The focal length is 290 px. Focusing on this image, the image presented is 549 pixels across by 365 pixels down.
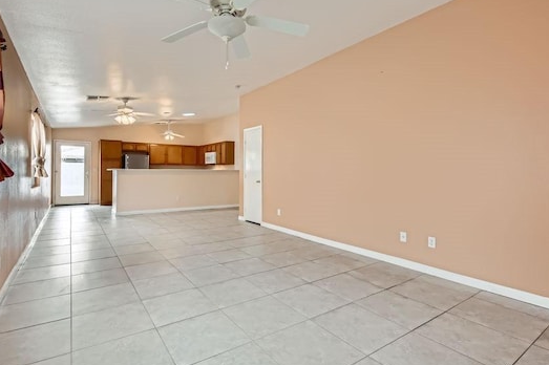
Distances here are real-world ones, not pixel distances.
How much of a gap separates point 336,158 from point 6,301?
387cm

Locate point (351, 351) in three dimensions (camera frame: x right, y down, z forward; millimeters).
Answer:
(459, 1033, 1857)

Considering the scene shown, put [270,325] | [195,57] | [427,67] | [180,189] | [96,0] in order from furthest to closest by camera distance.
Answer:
1. [180,189]
2. [195,57]
3. [427,67]
4. [96,0]
5. [270,325]

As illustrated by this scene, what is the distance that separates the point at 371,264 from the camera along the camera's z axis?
354 cm

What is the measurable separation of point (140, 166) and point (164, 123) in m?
1.63

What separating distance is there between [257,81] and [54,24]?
312 cm

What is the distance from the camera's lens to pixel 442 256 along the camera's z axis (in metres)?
3.18

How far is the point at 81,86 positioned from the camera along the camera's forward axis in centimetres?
480

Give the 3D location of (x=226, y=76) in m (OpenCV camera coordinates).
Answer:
(-0.83, -1.80, 4.83)

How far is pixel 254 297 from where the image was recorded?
2.55 metres

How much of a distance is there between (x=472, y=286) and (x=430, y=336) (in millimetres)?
1207

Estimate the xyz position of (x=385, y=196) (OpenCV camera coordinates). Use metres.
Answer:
(1.32, 0.17, 3.64)

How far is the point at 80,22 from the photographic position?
284cm

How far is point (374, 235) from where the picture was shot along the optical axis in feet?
12.4

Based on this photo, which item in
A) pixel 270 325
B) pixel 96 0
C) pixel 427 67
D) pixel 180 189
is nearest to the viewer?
pixel 270 325

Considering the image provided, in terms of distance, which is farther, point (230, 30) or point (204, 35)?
point (204, 35)

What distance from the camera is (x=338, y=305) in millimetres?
2455

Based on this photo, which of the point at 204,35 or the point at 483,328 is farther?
the point at 204,35

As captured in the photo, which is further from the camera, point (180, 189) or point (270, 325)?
point (180, 189)

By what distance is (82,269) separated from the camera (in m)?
3.10

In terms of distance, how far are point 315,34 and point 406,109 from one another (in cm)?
138

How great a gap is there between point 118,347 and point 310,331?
48.8 inches

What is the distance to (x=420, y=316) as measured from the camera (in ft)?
7.69
